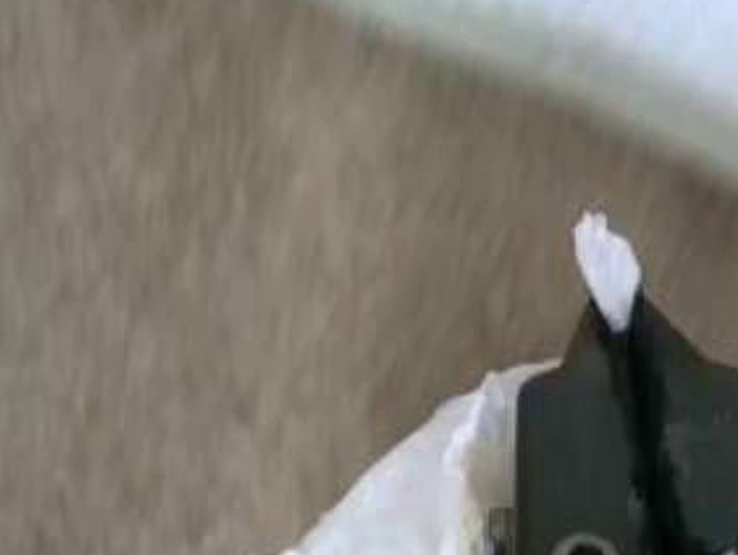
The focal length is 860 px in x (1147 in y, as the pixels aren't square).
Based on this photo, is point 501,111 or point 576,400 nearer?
point 576,400

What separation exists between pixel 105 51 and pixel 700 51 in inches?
4.10

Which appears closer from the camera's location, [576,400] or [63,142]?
[576,400]

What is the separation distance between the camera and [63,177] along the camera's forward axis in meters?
0.17

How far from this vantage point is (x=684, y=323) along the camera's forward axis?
0.13 metres

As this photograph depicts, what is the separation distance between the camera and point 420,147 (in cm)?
14.5

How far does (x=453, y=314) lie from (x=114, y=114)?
2.65 inches

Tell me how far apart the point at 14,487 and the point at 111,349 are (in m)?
0.03

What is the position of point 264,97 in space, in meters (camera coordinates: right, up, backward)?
(-0.017, 0.023, -0.154)

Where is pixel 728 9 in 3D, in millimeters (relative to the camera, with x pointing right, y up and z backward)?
(50, 28, -113)

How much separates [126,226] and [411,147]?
0.181 ft

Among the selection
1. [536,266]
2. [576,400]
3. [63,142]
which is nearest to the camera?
[576,400]

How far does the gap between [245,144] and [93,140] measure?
3.0 centimetres

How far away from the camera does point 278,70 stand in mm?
153

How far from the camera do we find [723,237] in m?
0.13

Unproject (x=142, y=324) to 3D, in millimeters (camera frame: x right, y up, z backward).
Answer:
(-40, -7, -167)

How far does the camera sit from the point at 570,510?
3.88 inches

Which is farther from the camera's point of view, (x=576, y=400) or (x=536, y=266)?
(x=536, y=266)

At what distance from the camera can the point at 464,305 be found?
0.474 ft

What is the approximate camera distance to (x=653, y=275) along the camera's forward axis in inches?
5.23

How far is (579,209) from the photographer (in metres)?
0.14

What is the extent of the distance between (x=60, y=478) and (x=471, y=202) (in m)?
0.09

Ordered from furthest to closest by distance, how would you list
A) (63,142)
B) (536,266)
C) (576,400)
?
(63,142)
(536,266)
(576,400)
